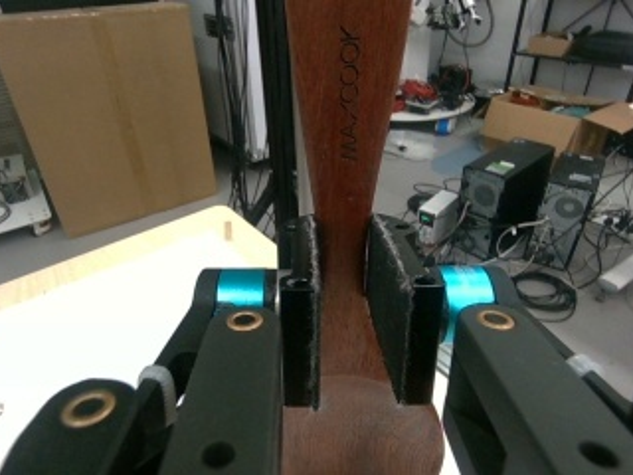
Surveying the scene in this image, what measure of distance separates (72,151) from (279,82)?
3.238ft

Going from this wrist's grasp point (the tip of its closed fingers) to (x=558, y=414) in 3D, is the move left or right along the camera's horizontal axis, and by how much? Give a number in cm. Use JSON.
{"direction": "right", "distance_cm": 2.4}

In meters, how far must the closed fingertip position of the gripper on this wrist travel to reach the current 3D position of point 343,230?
0.016

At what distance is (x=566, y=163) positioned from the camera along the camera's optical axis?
1606 millimetres

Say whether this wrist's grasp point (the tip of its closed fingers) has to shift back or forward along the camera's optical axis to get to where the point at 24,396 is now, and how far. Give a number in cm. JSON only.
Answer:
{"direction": "forward", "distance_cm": 33.6}

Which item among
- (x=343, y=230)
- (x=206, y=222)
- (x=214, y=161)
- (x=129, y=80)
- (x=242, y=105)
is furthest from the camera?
(x=214, y=161)

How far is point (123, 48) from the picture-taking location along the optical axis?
65.68 inches

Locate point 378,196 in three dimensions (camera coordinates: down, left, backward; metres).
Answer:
(-0.202, -0.307, -2.159)

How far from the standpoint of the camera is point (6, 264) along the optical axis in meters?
1.725

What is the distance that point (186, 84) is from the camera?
1865 millimetres

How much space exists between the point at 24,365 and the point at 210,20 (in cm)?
198.6

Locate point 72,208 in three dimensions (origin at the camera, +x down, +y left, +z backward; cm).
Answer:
(-12.7, 107.9, -184.5)

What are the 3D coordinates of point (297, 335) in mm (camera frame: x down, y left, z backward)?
(18, 3, -77)

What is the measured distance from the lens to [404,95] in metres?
2.754

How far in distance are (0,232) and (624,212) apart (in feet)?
8.884

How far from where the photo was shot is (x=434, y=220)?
167.8 cm

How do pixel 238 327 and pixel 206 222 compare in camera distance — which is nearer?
pixel 238 327

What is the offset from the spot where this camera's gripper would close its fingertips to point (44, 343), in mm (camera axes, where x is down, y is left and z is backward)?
(124, 339, -400)

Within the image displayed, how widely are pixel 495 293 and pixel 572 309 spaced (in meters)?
1.604

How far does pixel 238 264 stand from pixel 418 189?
1718 mm

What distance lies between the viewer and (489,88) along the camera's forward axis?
2995 mm

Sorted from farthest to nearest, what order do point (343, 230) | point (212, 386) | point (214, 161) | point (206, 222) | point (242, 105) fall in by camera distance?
point (214, 161) > point (242, 105) > point (206, 222) > point (343, 230) > point (212, 386)

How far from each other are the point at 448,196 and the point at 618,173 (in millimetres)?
1160

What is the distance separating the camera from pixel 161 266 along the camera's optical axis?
2.106ft

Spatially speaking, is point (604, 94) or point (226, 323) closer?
point (226, 323)

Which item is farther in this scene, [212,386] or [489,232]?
[489,232]

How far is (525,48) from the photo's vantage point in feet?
8.831
